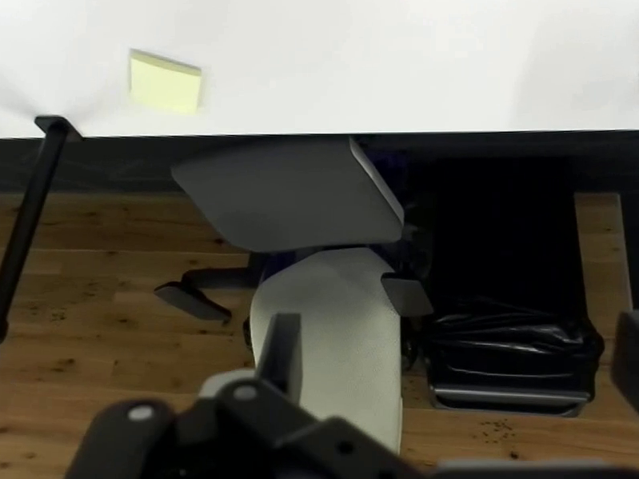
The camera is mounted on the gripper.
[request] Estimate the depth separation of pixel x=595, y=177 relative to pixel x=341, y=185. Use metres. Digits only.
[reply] 0.62
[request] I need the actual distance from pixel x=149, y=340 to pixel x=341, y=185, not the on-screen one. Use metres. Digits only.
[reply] 1.35
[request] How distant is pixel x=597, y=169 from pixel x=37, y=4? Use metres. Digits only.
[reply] 1.86
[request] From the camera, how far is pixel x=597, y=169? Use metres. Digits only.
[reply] 2.01
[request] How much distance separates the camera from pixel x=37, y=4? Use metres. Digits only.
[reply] 0.64
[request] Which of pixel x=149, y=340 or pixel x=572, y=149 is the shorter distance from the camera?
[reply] pixel x=572, y=149
